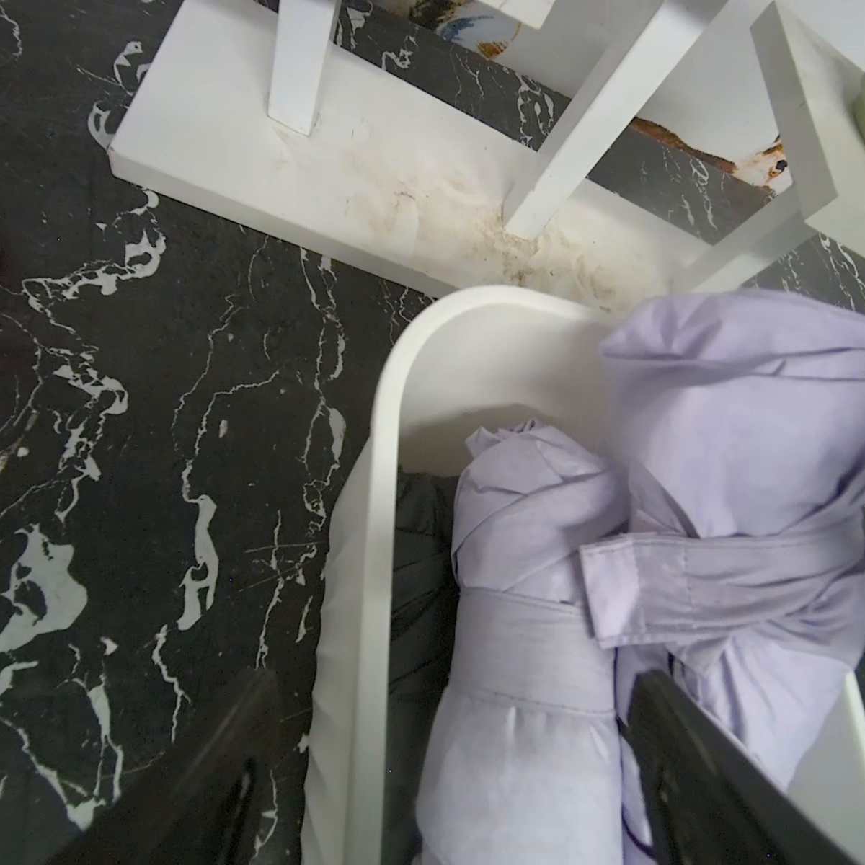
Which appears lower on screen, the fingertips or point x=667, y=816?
Point x=667, y=816.
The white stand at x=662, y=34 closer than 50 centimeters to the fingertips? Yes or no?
Yes.
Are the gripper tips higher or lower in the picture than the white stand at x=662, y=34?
Lower.
